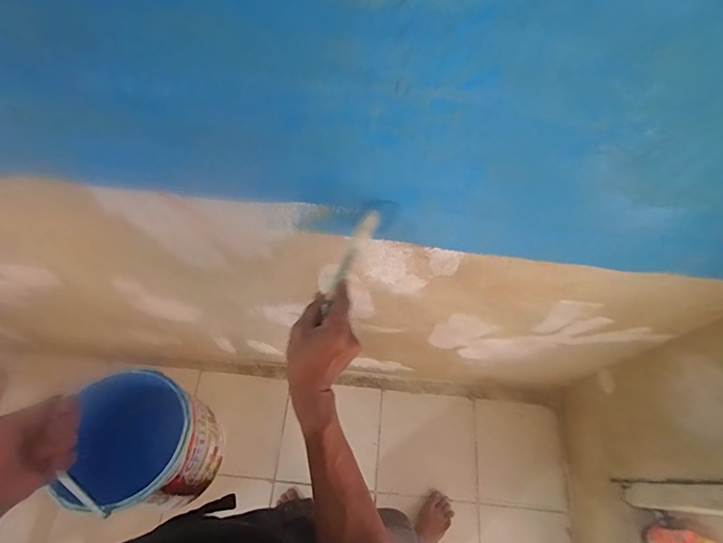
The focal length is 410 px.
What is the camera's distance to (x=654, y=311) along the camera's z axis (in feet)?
2.430

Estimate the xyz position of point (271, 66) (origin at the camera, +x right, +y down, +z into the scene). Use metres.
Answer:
(-0.082, -0.188, 0.372)

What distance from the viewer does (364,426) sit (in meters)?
1.226

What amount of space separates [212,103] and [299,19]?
0.441 feet

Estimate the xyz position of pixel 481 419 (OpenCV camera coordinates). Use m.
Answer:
(0.410, 0.503, 1.382)

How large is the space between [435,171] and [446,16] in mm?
174

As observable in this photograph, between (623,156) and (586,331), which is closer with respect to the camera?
(623,156)

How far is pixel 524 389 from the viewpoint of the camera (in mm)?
1255

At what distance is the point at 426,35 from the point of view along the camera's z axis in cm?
33.7

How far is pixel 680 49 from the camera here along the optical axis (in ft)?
1.083

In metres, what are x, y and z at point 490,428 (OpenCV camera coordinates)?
(0.428, 0.521, 1.348)

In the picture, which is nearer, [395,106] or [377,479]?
[395,106]

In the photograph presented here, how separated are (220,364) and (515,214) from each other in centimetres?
105.9

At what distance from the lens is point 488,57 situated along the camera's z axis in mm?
351

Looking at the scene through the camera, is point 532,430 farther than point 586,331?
Yes

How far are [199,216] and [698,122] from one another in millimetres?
607

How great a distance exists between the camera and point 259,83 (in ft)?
1.273

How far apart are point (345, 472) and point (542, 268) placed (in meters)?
0.438

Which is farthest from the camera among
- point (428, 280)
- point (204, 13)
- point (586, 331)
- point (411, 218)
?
point (586, 331)

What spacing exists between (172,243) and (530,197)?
0.563 meters

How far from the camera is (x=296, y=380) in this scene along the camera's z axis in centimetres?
45.4

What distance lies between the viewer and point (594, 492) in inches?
41.04

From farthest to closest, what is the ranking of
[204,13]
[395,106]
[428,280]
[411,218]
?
[428,280]
[411,218]
[395,106]
[204,13]
